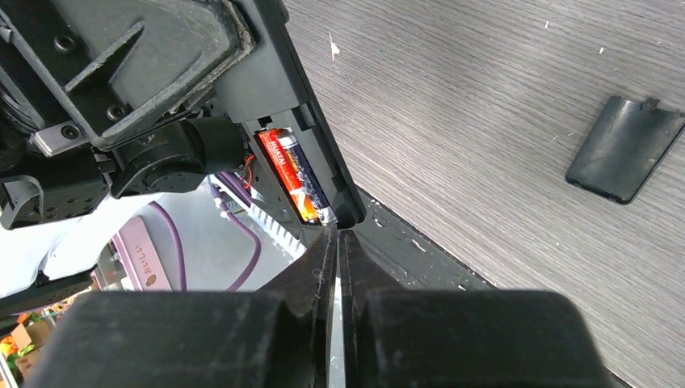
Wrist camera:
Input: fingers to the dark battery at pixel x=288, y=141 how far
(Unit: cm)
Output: 4.6 centimeters
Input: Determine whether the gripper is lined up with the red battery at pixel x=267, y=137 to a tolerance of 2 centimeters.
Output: No
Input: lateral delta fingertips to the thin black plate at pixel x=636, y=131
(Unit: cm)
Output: 17.1 centimeters to the right
